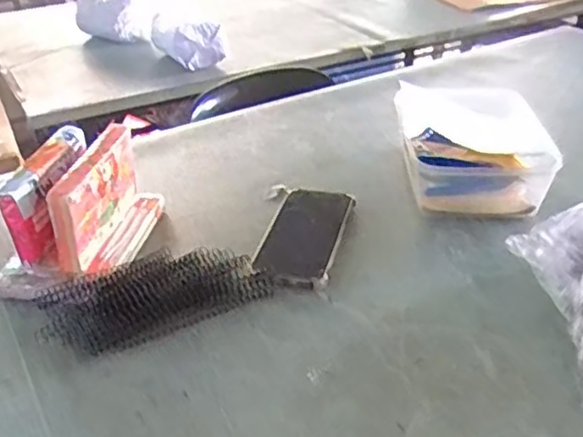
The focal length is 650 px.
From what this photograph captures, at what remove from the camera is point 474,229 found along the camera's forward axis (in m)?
0.756

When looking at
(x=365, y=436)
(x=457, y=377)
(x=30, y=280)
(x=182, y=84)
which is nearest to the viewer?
(x=365, y=436)

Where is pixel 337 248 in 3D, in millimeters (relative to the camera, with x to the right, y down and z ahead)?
(50, 33, 709)

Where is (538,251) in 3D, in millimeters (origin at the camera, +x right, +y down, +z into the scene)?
(246, 33, 665)

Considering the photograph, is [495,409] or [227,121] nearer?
[495,409]

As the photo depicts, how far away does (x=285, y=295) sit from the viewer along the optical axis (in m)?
0.649

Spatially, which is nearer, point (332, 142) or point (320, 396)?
point (320, 396)

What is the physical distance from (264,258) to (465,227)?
24.6 centimetres

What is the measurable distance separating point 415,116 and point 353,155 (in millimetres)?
108

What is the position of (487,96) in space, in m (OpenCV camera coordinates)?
(0.258, -0.161, 0.876)

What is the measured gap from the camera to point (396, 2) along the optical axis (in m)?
2.405

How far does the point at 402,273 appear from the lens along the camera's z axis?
2.242ft

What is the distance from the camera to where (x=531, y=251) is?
665 millimetres

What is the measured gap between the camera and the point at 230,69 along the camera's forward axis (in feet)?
5.535

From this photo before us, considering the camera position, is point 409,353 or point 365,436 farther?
point 409,353

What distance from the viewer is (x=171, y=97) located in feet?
5.492

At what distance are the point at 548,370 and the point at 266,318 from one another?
0.249 metres

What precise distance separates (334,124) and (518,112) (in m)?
0.280

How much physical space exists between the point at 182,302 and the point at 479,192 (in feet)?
1.220

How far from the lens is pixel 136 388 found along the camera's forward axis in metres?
0.549

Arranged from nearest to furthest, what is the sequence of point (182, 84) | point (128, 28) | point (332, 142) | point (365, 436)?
point (365, 436) → point (332, 142) → point (182, 84) → point (128, 28)

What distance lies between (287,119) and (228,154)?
149 mm

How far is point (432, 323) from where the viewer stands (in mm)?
617
